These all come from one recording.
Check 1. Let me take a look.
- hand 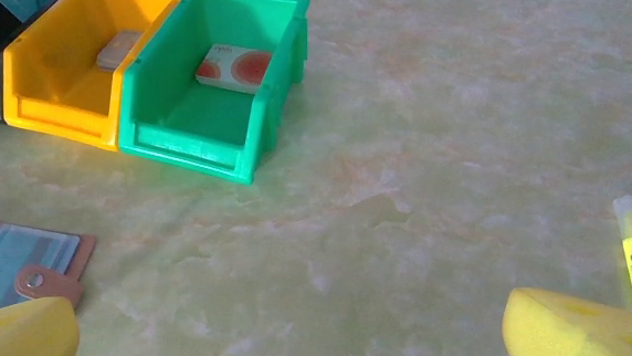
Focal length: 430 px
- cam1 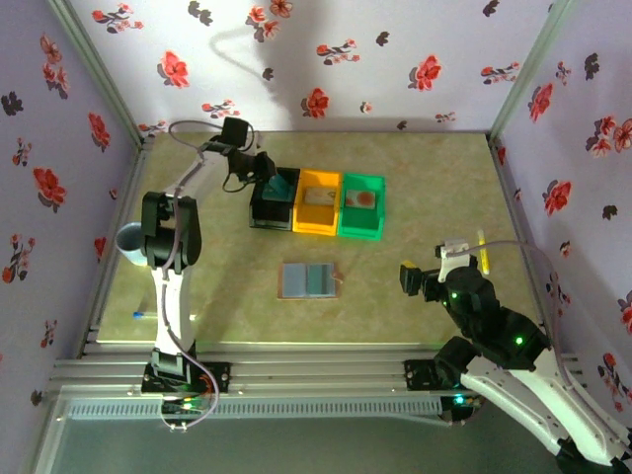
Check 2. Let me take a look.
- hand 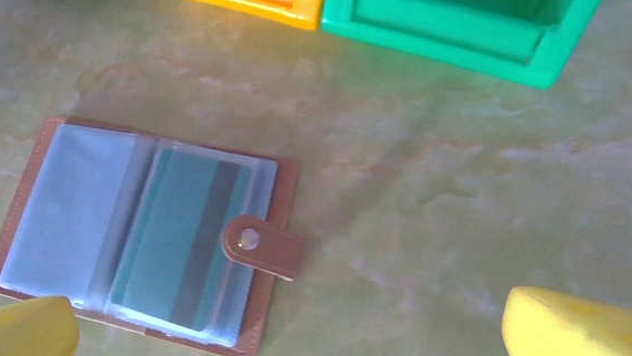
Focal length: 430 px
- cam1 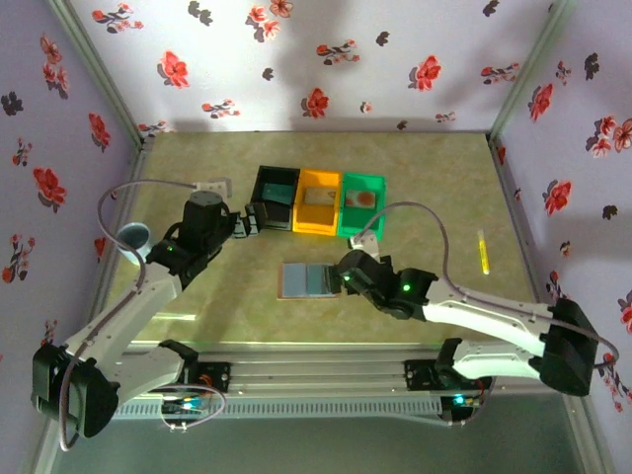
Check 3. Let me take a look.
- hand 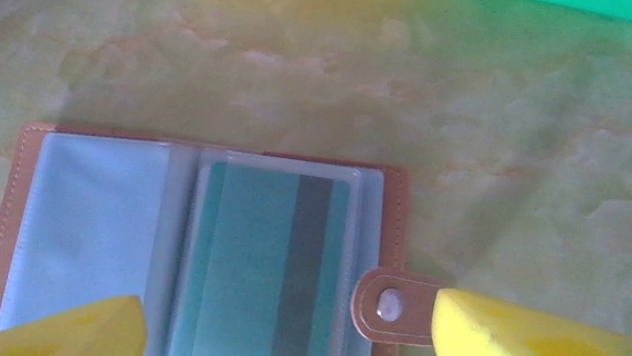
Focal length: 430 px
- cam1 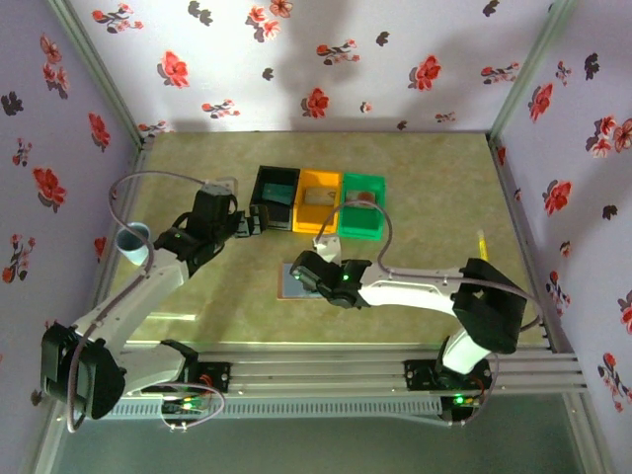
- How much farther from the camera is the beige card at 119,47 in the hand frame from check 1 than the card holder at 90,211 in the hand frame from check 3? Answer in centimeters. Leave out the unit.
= 30.6
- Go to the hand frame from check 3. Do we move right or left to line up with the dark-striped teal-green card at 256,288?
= left
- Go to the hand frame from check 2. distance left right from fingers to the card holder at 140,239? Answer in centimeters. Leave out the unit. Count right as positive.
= -7.6
